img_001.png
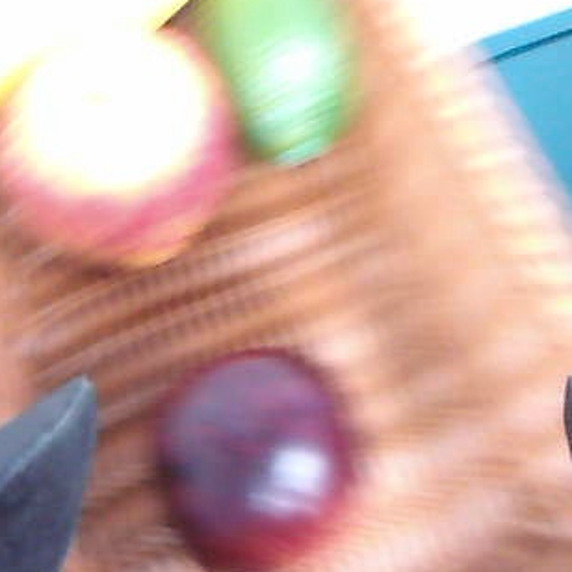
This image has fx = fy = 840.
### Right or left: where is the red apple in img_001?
left

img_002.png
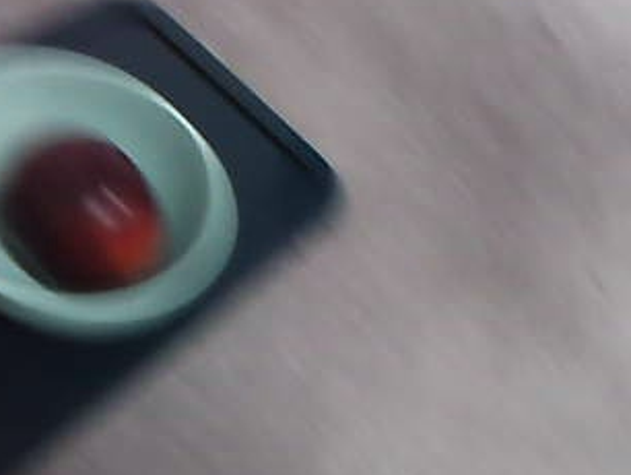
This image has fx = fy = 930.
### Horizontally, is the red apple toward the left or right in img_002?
left

